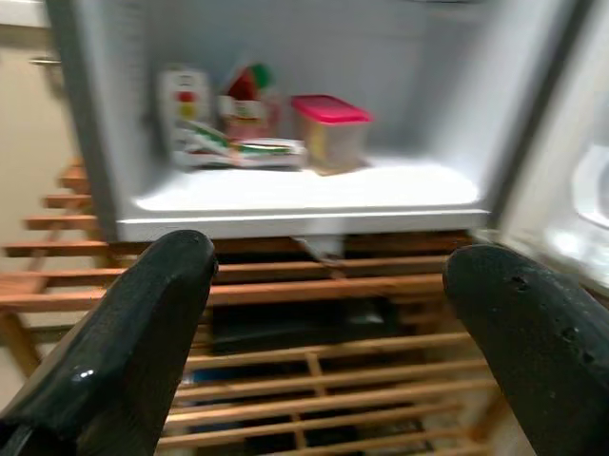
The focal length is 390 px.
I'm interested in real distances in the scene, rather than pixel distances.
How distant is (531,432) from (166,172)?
1.261ft

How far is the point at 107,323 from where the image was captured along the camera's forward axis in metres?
0.060

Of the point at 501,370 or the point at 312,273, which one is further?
the point at 312,273

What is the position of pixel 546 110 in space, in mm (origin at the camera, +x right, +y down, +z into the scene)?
(210, -100, 333)

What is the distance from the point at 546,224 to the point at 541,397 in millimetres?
257

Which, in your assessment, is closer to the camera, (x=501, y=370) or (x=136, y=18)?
(x=501, y=370)

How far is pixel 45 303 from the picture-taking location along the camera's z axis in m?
0.295

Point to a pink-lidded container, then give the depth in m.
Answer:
(331, 128), 0.404 m

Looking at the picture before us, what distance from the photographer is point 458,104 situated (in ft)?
1.432

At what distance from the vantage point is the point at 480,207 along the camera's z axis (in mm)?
416

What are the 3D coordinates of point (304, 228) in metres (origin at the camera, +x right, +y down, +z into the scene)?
(-0.001, 0.003, 0.382)

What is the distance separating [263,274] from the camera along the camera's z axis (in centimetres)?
35.4

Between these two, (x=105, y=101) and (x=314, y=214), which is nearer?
(x=105, y=101)

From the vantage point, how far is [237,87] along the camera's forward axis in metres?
0.407

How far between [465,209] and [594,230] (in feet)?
0.562

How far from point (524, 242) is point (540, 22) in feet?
0.631

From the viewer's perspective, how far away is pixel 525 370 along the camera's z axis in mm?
74

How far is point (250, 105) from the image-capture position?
0.413 meters
